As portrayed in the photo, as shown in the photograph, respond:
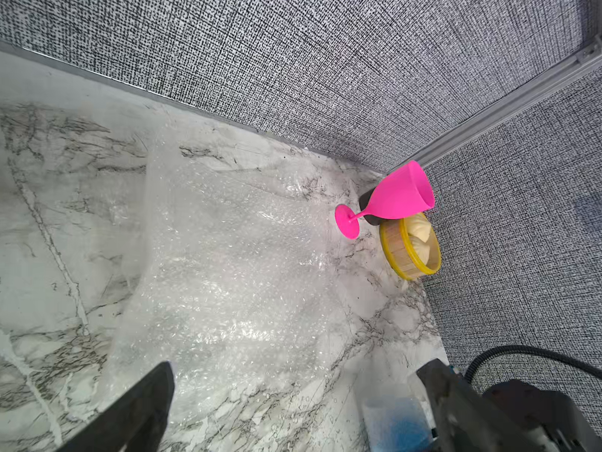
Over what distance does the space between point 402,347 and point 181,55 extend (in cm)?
60.3

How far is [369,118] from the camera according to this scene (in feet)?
1.825

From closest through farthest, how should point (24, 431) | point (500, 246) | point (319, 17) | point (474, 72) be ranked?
point (24, 431) → point (319, 17) → point (474, 72) → point (500, 246)

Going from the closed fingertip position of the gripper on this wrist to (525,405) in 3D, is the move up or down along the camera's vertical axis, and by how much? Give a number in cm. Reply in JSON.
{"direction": "down", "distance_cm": 8.7}

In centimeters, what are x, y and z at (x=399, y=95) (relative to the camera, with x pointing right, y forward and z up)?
(19.7, 51.8, 24.6)

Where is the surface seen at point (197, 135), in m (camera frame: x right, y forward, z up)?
(-0.152, 0.369, 0.124)

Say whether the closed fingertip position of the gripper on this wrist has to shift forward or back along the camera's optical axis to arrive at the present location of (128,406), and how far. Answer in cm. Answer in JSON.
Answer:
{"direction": "back", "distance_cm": 2.5}

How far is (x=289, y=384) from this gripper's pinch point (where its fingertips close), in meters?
0.274

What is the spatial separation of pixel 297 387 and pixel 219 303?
0.489 feet

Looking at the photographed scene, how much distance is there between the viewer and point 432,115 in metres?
0.600

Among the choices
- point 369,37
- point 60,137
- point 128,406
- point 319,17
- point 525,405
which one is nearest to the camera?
point 128,406

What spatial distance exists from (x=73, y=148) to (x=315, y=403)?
40.7 cm

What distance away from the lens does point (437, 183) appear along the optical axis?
71.7 centimetres

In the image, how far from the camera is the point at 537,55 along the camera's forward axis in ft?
1.641

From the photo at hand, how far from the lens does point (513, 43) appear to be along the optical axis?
464 mm

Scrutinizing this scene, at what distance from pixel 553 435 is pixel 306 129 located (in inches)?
20.06

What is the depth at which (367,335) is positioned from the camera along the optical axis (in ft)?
1.507

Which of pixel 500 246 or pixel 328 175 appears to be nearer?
pixel 328 175

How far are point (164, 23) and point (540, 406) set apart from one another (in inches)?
20.60

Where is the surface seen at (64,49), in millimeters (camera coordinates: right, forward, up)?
(-281, 296, 195)

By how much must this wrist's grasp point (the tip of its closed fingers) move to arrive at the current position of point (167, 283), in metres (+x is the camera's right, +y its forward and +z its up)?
(-0.146, 0.181, -0.008)

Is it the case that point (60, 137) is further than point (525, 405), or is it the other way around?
point (60, 137)

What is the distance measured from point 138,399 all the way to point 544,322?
2.474 ft

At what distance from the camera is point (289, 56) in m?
0.389

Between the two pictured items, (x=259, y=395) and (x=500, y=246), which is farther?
(x=500, y=246)

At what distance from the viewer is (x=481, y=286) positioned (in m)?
0.628

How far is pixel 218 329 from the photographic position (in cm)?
29.4
